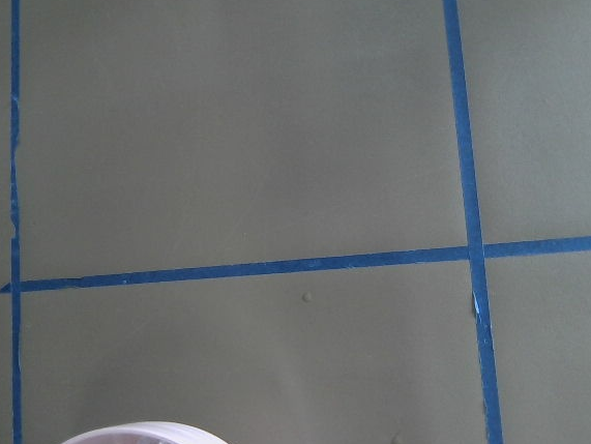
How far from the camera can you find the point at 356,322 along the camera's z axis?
0.365 metres

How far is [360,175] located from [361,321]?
4.43 inches

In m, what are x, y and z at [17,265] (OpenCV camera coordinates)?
(-0.258, 0.040, 0.445)

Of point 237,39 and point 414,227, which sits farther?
point 237,39

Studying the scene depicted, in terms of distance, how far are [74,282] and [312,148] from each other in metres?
0.243

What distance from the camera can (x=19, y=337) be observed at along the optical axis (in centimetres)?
43.8

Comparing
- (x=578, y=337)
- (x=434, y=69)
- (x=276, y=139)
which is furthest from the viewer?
(x=276, y=139)

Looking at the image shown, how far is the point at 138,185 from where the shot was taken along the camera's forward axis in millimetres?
421

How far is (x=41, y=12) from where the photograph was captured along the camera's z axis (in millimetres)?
462

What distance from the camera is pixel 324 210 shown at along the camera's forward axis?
37.8 centimetres

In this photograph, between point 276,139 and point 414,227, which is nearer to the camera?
point 414,227

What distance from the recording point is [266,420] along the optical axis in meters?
0.376

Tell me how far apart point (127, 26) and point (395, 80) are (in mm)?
249

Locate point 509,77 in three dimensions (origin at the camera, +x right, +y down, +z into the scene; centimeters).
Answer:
(15.8, -10.7, 35.2)

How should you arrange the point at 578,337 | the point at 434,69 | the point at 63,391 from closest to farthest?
1. the point at 578,337
2. the point at 434,69
3. the point at 63,391

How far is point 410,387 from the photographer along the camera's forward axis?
1.152 feet

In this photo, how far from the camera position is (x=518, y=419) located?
13.06 inches

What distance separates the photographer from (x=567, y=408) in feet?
1.066

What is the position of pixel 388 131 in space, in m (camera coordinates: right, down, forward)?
(0.072, -0.070, 0.371)

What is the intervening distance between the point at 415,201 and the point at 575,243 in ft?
0.372

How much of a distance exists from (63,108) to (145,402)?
0.905 feet

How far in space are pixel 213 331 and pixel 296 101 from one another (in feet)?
0.656

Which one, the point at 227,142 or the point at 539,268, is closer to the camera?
the point at 539,268
